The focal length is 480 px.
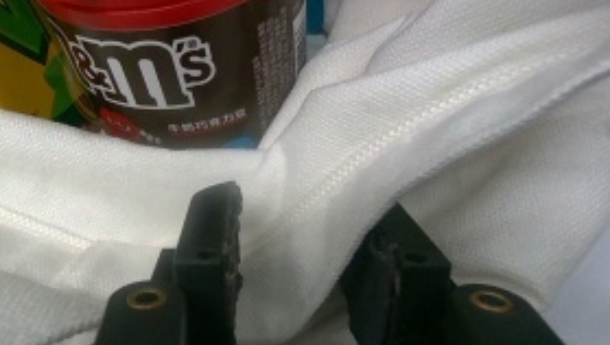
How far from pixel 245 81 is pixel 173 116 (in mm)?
19

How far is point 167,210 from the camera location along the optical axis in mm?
101

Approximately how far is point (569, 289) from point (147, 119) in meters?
0.112

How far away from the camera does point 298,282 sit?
0.087 m

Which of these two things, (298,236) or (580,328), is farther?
(580,328)

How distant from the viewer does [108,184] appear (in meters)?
0.101

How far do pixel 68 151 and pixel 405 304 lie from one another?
0.288 ft

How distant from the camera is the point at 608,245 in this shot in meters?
0.132

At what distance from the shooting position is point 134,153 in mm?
113

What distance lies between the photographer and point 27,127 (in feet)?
0.372

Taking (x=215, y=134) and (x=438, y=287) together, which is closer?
(x=438, y=287)

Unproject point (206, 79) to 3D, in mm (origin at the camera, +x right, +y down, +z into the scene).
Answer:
(-22, -21, 105)

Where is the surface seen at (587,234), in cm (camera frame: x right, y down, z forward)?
(5.8, 1.3, 10.6)

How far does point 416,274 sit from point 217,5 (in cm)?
6.3

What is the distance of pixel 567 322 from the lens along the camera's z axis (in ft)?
0.392

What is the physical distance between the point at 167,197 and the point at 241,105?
0.098ft

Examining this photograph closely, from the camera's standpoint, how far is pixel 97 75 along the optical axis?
0.104 m

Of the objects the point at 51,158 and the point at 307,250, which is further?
the point at 51,158

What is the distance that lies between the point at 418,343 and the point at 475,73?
0.044m

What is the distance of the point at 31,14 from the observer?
0.124 metres

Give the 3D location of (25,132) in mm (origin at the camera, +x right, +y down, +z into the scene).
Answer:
(-71, -11, 113)
